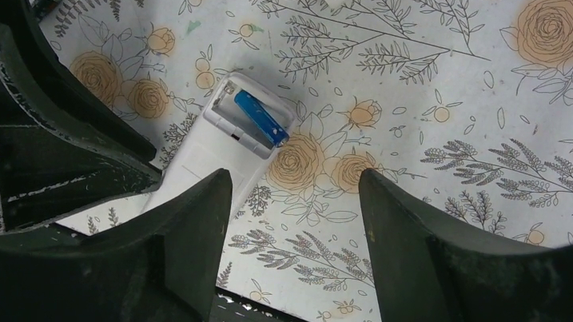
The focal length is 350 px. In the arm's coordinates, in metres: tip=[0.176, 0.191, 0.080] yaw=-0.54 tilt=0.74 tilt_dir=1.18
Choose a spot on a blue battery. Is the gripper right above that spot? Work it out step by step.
Blue battery: pixel (247, 102)
Spot straight below the gripper: (312, 145)
Gap right in the image ~ -0.038 m
Gap up in the image ~ 0.028 m
Image right, in the arm's axes = (cos(yaw), sin(yaw)) = (cos(-0.54), sin(-0.54)) = (0.858, -0.514)
Image up, in the arm's axes = (-sin(yaw), cos(yaw)) = (0.514, 0.858)
Move = gap right * image right + gap up * image up = -0.038 * (0.858, -0.514) + 0.028 * (0.514, 0.858) = (-0.018, 0.044) m
Target = tip + move = (0.176, 0.191) + (-0.018, 0.044) = (0.158, 0.235) m
Length of the move = sqrt((-0.018)**2 + 0.044**2) = 0.048 m
Lined up (within 0.02 m)? 0.048 >= 0.02, so no
